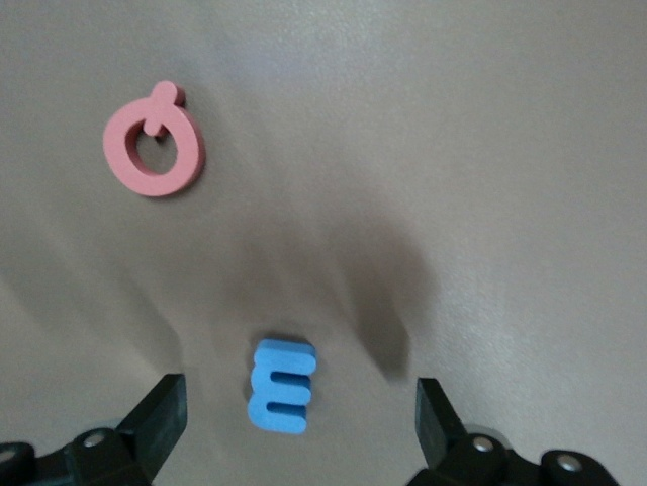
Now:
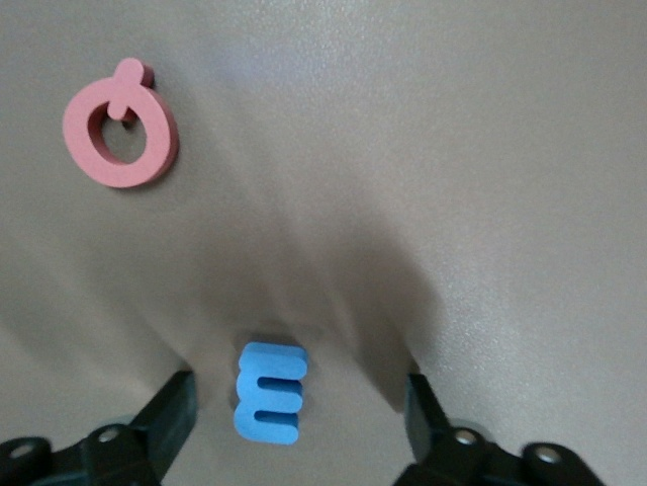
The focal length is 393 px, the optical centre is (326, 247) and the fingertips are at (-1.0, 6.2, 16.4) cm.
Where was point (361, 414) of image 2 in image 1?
[364, 408]
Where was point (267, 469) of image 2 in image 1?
[276, 456]
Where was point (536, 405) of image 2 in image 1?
[527, 405]
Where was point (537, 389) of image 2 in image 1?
[528, 390]
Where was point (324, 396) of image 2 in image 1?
[331, 391]
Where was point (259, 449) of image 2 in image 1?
[269, 437]
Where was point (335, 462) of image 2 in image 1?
[339, 452]
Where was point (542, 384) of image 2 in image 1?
[533, 385]
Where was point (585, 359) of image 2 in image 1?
[574, 364]
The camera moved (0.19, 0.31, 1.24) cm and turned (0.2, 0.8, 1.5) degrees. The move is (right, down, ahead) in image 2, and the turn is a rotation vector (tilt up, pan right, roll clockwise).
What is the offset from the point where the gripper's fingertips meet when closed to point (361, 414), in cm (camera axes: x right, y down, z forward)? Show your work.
Same point in image 1: (364, 408)
Lens distortion: small
Without the rotation = (364, 408) rotated by (-0.2, -0.8, -1.5) degrees = (363, 408)
Disparity in y = 408 − 414 = -6 px, too small to triangulate
Depth by eye ≈ 15.1 cm
Right of the camera = (x − centre x) × depth / focal length = (361 − 326) × 15.1 / 393 = 1.3 cm
Down from the camera = (y − centre y) × depth / focal length = (414 − 247) × 15.1 / 393 = 6.4 cm
From the fingertips = (right, down, depth) − fingertips = (1.3, 6.4, 15.1) − (-1.0, 6.2, 16.4) = (2.3, 0.2, -1.3) cm
Is that point where the fingertips would close? maybe
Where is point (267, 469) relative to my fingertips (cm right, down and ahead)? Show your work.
Same point in image 1: (276, 456)
Lens distortion: small, but the parallax is too slight for a reliable depth
Depth by eye ≈ 15.7 cm
Right of the camera = (x − centre x) × depth / focal length = (267 − 326) × 15.7 / 393 = -2.4 cm
Down from the camera = (y − centre y) × depth / focal length = (469 − 247) × 15.7 / 393 = 8.9 cm
From the fingertips = (right, down, depth) − fingertips = (-2.4, 8.9, 15.7) − (-1.0, 6.2, 16.4) = (-1.4, 2.7, -0.7) cm
Is that point where the fingertips would close? no
